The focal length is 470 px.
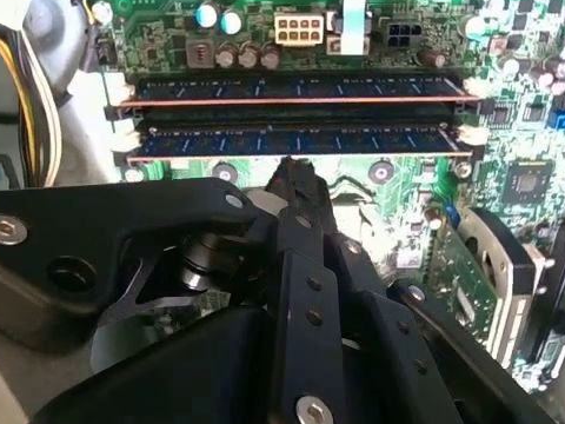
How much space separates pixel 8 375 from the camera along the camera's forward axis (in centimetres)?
6.1

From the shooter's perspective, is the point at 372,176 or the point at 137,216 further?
the point at 372,176

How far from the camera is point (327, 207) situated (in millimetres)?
140

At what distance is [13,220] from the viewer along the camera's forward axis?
0.071 metres

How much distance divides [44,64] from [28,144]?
0.120ft

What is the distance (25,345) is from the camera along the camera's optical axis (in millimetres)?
65

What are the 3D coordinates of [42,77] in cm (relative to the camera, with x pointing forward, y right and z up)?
(20.5, -10.6, 6.0)

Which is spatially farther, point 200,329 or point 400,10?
point 400,10

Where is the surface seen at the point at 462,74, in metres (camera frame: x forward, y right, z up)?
(0.198, 0.077, 0.059)

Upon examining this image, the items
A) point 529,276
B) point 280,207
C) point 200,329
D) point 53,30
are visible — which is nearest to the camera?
point 200,329

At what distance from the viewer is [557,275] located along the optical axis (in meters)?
0.244

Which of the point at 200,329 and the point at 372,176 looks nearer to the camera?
the point at 200,329

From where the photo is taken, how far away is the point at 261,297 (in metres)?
0.096

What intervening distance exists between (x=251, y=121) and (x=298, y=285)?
0.416 ft

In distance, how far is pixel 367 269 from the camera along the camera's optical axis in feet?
0.383

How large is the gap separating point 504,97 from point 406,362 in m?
0.165

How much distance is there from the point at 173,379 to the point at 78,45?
0.602ft

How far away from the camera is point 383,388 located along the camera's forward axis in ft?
0.262

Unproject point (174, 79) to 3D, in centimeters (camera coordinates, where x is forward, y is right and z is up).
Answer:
(19.5, -4.5, 5.6)

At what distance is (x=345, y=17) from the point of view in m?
0.170

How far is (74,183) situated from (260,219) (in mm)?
157

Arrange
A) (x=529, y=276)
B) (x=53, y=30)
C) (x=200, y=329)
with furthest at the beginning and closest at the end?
(x=53, y=30)
(x=529, y=276)
(x=200, y=329)
